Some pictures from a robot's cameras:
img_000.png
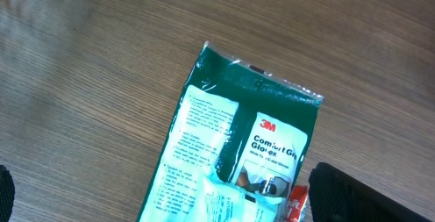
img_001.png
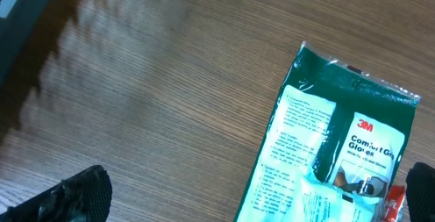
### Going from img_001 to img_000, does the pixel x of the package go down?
yes

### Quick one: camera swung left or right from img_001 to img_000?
right

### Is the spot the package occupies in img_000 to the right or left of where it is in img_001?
left

